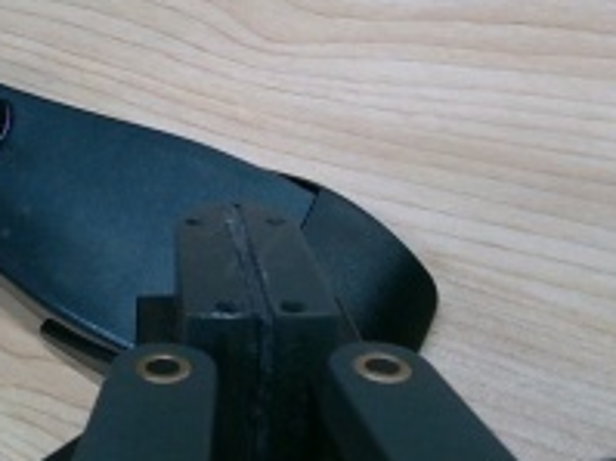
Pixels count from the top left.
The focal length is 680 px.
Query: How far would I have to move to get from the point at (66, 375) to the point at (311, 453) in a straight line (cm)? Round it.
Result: 7
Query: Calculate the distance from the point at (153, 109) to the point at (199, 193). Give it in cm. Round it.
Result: 5
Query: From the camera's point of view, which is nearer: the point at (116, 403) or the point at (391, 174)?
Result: point at (116, 403)
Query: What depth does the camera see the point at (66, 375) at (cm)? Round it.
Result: 12
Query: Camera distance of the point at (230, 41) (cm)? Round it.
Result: 18
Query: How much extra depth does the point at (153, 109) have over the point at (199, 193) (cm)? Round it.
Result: 4
